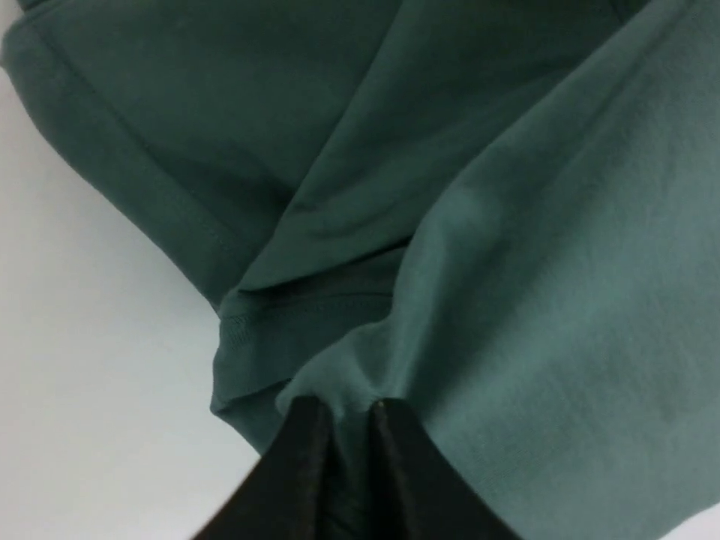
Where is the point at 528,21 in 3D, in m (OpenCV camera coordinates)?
(0.045, -0.066, 0.184)

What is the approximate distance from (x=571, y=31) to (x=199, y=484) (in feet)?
0.666

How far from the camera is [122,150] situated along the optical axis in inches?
7.80

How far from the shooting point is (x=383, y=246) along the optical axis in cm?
20.2

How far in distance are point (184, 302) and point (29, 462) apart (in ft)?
0.310

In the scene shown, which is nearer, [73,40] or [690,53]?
[690,53]

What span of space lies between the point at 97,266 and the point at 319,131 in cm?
9.8

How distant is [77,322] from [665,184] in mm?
194

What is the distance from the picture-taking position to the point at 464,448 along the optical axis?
140 millimetres

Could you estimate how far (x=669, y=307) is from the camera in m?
0.158

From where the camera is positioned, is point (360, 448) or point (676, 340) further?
point (676, 340)

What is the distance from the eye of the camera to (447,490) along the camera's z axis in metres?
0.085

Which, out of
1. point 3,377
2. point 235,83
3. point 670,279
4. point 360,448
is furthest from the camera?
point 3,377

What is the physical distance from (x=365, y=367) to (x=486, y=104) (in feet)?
0.326

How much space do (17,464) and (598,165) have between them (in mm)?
237

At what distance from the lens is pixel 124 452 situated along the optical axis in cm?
25.6

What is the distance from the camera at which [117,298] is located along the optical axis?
23.7 cm

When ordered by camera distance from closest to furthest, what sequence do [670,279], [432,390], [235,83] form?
[432,390]
[670,279]
[235,83]

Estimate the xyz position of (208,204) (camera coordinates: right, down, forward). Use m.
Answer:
(-0.046, -0.020, 0.202)

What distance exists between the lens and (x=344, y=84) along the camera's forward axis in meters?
0.189

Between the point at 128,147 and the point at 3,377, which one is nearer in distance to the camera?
the point at 128,147

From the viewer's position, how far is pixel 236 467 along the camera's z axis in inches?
10.10

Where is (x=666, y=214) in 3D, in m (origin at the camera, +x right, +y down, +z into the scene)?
(0.066, -0.012, 0.151)
